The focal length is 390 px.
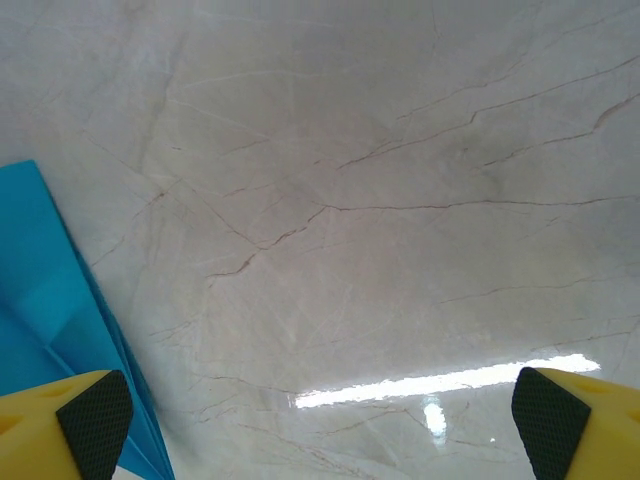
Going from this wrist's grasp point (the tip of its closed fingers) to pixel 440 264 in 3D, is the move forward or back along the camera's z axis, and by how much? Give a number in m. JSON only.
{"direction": "forward", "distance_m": 0.048}

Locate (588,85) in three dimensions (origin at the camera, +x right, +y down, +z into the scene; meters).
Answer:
(0.081, -0.046, 0.116)

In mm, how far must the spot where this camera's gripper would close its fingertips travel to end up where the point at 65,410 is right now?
52

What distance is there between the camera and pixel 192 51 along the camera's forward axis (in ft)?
0.544

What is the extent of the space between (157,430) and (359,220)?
155 millimetres

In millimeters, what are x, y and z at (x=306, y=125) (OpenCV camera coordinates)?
(-3, -45, 152)

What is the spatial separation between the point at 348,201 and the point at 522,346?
80 mm

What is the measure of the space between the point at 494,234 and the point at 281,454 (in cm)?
13.7

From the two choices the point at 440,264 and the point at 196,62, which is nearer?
the point at 440,264

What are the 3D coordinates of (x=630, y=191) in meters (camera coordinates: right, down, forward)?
(0.094, -0.015, 0.116)

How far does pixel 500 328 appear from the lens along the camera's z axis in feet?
0.448

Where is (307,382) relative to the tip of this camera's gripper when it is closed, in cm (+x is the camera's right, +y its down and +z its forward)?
(-0.5, 2.6, 7.8)

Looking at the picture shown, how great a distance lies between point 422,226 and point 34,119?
0.694 ft

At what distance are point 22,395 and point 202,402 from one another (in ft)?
0.426

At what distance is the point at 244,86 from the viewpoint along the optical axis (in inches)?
6.27

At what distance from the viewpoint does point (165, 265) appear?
0.191 metres

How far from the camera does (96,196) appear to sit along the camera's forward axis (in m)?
0.202

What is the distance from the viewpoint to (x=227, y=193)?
171 mm

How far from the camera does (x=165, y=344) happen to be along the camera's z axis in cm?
20.0

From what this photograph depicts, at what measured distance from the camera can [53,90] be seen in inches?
7.94

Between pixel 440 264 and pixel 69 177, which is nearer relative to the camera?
pixel 440 264

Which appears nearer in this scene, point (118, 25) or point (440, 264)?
point (440, 264)

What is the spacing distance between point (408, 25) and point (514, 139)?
0.052 m

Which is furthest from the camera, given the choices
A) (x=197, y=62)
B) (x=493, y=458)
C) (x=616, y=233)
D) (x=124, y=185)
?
(x=124, y=185)

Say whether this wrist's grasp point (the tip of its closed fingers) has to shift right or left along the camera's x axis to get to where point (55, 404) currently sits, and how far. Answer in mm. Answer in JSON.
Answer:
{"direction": "left", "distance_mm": 51}

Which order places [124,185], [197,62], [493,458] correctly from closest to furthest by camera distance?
[493,458] → [197,62] → [124,185]

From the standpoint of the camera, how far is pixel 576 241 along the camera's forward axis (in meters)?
0.123
